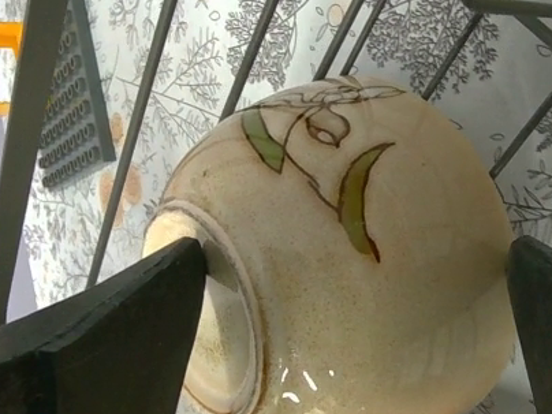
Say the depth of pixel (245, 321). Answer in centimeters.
13.9 centimeters.

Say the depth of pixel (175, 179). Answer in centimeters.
16.2 centimeters.

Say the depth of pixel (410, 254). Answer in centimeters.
13.2 centimeters.

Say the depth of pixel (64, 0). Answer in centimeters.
17.0 centimeters.

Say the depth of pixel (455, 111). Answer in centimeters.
18.7 centimeters.

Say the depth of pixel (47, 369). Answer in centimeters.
8.1 centimeters.

